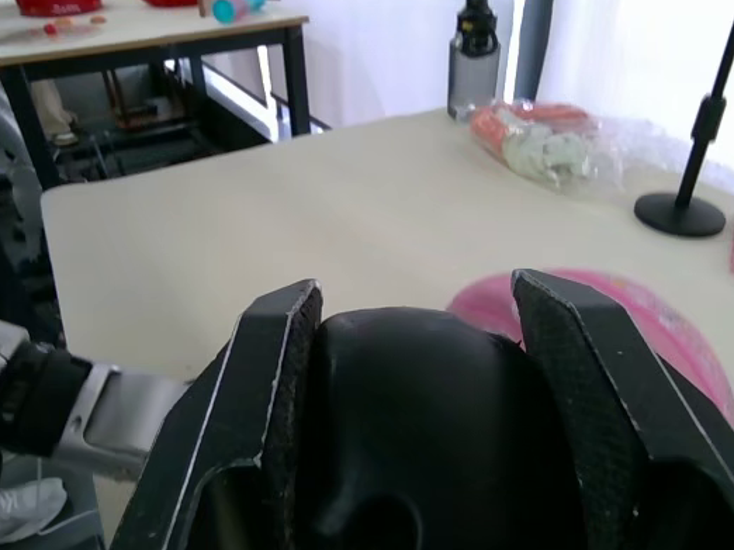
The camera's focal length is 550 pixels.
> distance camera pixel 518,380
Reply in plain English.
From the lens, pixel 518,380 is about 7.9 centimeters away.
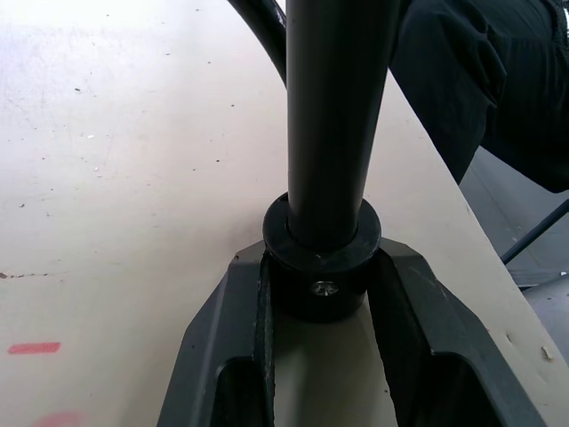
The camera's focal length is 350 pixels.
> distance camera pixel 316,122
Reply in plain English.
From the lens, pixel 316,122 is about 6.0 centimeters away.
